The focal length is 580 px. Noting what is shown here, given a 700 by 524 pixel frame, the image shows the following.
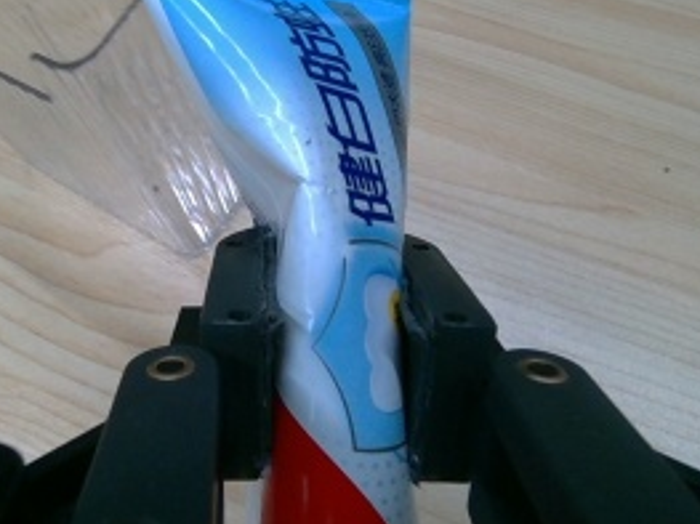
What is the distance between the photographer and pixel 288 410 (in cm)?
8.1

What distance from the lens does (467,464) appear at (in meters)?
0.083

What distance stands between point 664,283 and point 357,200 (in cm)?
16.1

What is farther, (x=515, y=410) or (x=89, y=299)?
(x=89, y=299)

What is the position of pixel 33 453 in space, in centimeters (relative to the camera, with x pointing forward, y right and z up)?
(18.5, -10.8, -6.6)

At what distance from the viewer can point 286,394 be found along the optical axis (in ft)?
0.267

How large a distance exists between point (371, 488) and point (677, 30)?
0.841 feet

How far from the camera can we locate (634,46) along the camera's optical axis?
0.834 ft

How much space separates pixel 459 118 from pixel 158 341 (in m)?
0.147

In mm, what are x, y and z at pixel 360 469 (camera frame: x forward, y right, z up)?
(78, 1, -28)

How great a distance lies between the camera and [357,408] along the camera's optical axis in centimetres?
8.0

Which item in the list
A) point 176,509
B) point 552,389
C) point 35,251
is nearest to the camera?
point 176,509

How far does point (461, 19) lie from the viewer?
10.39 inches

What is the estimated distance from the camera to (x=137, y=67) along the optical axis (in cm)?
13.0

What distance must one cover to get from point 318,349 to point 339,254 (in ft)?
0.046

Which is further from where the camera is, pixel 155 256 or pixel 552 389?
pixel 155 256

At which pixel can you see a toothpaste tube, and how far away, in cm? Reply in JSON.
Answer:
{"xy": [326, 206], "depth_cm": 8.4}

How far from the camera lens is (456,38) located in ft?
0.850
